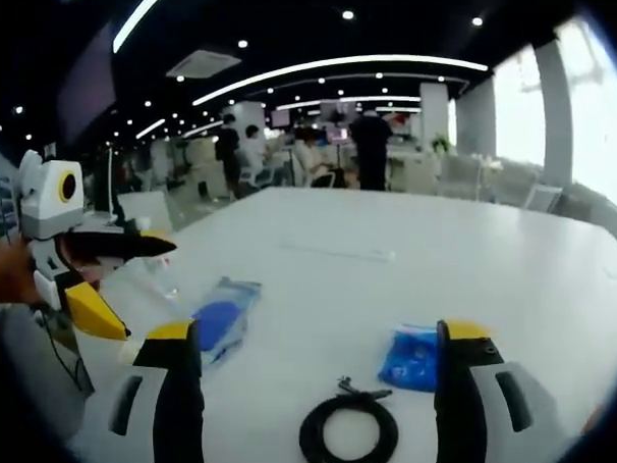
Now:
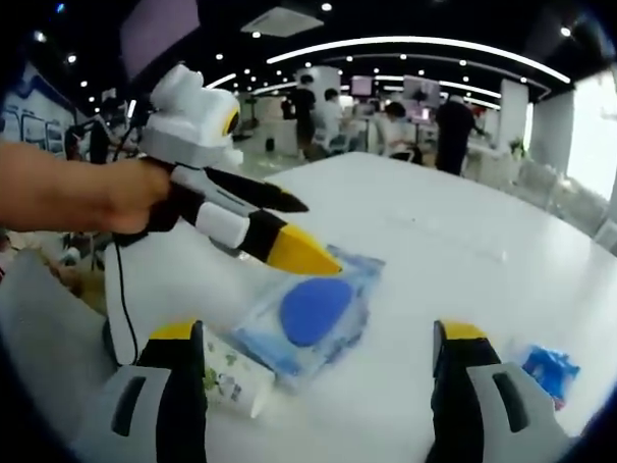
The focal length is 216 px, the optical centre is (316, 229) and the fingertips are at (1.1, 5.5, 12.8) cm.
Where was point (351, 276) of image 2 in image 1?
[236, 298]
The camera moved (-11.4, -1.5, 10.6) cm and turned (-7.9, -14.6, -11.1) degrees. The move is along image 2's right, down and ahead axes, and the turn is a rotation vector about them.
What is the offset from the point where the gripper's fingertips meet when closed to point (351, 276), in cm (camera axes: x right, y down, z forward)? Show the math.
In image 1: (236, 298)
Lens distortion: too large to triangulate
Depth by eye ≈ 29.7 cm
Right of the camera ≈ 5.0 cm
Down from the camera ≈ 6.7 cm
From the fingertips = (right, down, depth) − fingertips = (5.0, 6.7, 29.7) − (1.1, 5.5, 12.8) = (3.9, 1.2, 16.9) cm
If I closed now, would that point be between the fingertips? no
